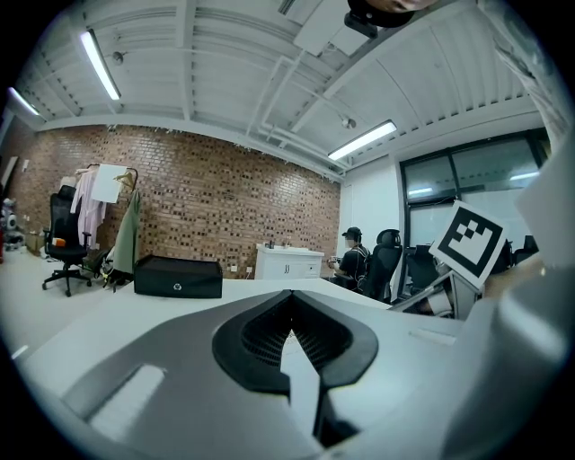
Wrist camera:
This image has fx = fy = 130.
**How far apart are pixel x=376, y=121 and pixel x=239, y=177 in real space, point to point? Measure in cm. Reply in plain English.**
Measured point to point, pixel x=376, y=121 and pixel x=239, y=177 are 245 cm apart.

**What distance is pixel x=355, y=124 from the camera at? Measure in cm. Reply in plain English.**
Along the camera's viewing axis, pixel x=355, y=124 is 146 cm out.

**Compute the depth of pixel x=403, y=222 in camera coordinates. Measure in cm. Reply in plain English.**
The photo places pixel x=403, y=222 at a depth of 200 cm.

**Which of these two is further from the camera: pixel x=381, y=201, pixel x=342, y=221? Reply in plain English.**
Of pixel x=381, y=201 and pixel x=342, y=221, the camera is farther from pixel x=342, y=221.

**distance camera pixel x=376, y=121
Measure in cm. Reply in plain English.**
Pixel x=376, y=121 appears at a camera distance of 163 cm.

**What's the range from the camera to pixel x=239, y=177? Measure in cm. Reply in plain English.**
The distance between the lens and pixel x=239, y=177 is 211 cm.

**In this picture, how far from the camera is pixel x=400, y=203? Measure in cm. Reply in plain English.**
The photo places pixel x=400, y=203 at a depth of 197 cm.

